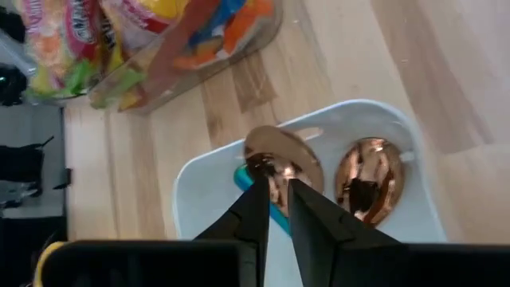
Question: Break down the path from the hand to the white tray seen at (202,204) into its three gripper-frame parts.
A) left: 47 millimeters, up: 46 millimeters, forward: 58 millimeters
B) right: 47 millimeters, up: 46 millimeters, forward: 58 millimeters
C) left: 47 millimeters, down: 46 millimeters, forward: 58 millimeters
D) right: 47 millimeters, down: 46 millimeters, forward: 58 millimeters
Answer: C

